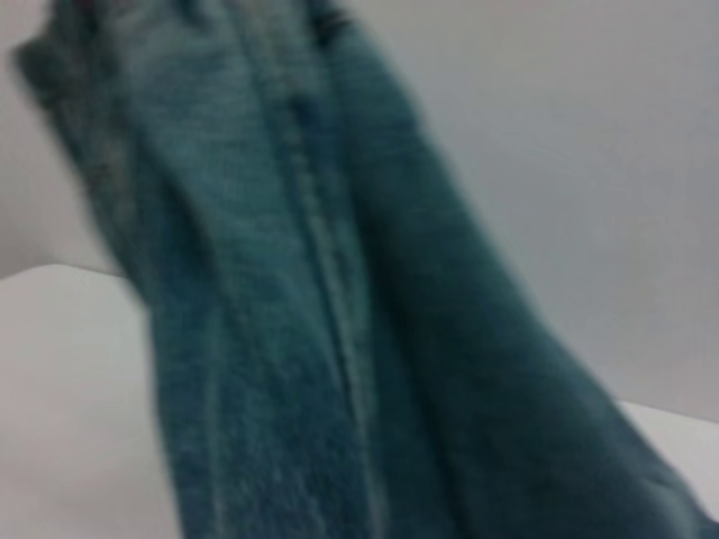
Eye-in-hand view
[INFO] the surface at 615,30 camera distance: 28 cm
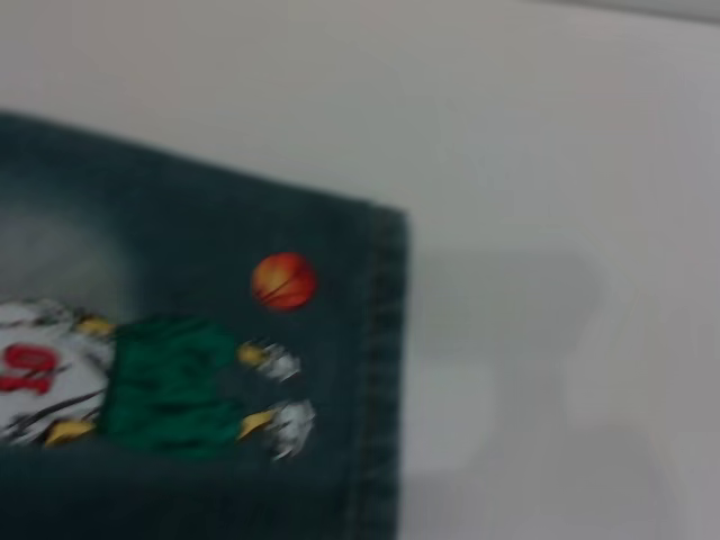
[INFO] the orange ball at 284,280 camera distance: 31 cm
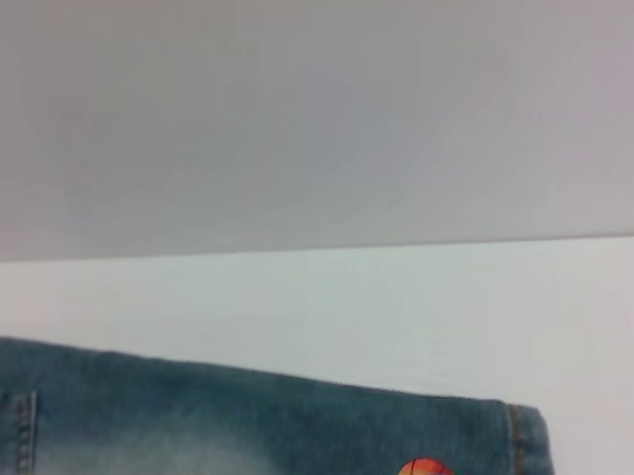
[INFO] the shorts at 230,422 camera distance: 37 cm
